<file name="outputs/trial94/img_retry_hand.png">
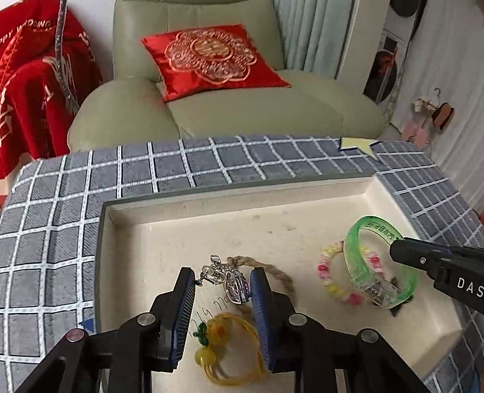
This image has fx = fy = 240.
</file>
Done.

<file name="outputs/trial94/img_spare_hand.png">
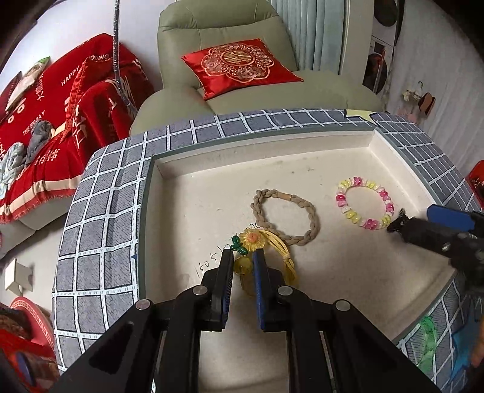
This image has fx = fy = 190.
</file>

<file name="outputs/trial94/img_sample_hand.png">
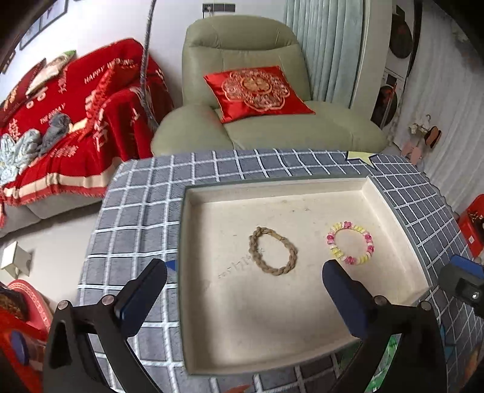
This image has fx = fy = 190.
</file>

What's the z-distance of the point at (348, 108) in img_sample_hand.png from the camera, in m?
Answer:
The depth is 0.782 m.
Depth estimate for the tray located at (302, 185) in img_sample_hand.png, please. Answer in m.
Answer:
0.256 m from the camera.
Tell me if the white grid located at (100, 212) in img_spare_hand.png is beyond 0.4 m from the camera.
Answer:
Nope.
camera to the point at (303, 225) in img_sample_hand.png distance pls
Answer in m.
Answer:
Approximately 0.230 m.
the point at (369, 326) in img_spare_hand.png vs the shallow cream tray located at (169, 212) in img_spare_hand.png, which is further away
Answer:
That would be the shallow cream tray located at (169, 212) in img_spare_hand.png.
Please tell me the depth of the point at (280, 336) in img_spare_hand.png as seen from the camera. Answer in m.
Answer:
0.102 m.
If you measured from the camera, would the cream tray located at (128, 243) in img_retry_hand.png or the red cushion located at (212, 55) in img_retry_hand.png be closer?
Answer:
The cream tray is closer.
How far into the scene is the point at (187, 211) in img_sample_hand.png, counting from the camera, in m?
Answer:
0.220 m or so.
